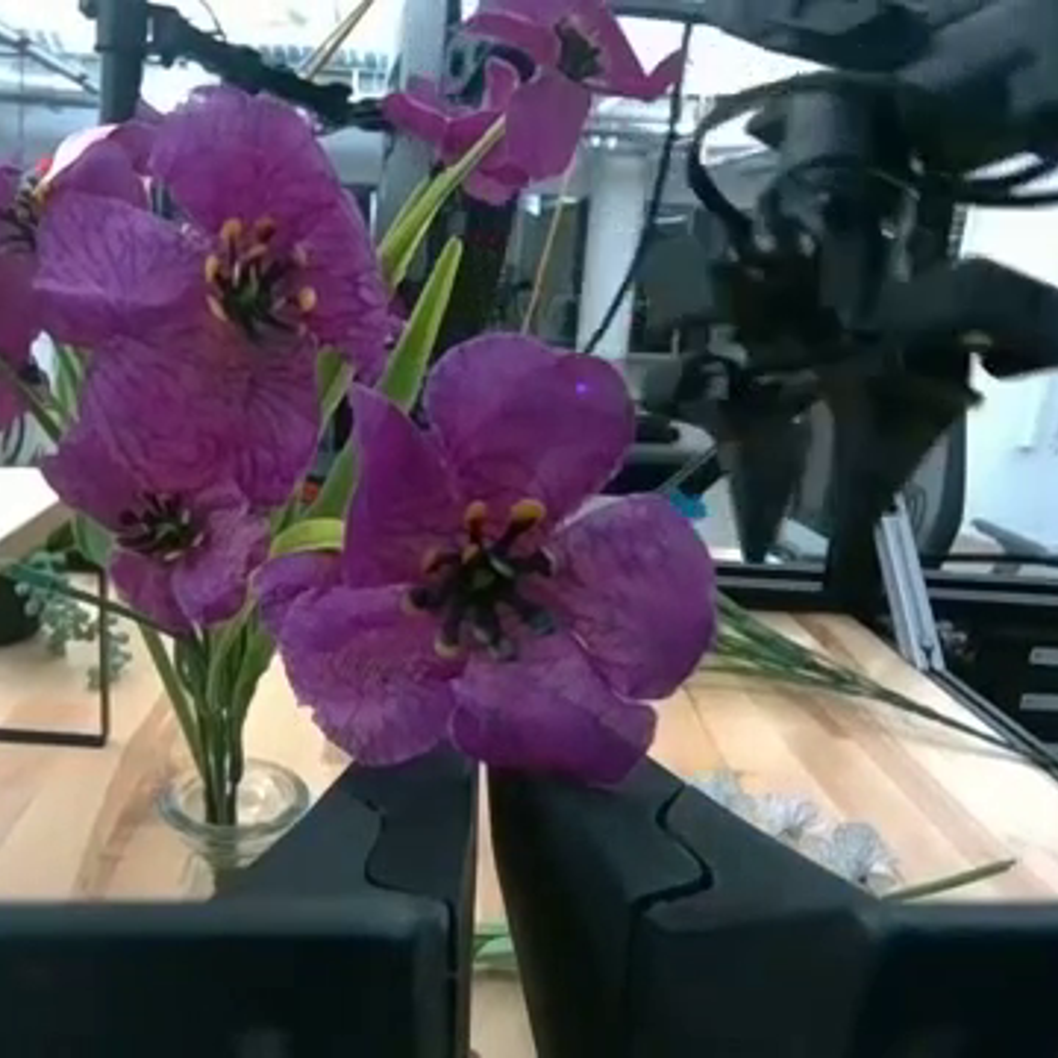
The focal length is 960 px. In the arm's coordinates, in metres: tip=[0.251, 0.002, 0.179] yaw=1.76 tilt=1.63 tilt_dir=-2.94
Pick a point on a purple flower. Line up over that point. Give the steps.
Purple flower: at (501, 618)
Going straight down, the gripper lands: below the picture
Offset right in the picture ≈ -0.001 m
Offset up in the picture ≈ -0.018 m (measured parallel to the ground, though from here the point appears above the landing spot)
Picture right, in the arm's axes = (cos(yaw), sin(yaw)) = (cos(1.76), sin(1.76)) = (-0.188, 0.982)
Picture up, in the arm's axes = (-sin(yaw), cos(yaw)) = (-0.982, -0.188)
Move = offset right × picture right + offset up × picture up = -0.001 × (-0.188, 0.982) + (-0.018) × (-0.982, -0.188) = (0.018, 0.002) m
New position = tip + move = (0.251, 0.002) + (0.018, 0.002) = (0.269, 0.004) m
Distance to move = √(0.018² + 0.002²) = 0.018 m
Lined up before the move (within 0.02 m)? 0.018 < 0.02, so yes
